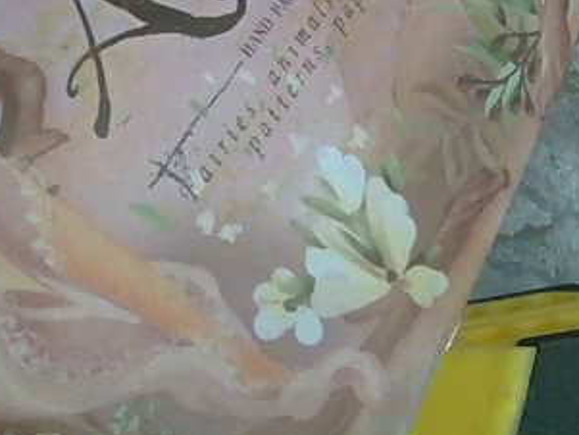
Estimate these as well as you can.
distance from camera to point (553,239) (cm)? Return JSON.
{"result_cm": 27}
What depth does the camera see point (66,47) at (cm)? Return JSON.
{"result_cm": 12}
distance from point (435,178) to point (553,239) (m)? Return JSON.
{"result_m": 0.15}
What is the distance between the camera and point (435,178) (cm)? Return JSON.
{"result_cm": 14}
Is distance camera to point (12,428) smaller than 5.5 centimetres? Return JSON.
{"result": false}
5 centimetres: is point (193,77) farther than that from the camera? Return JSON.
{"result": true}
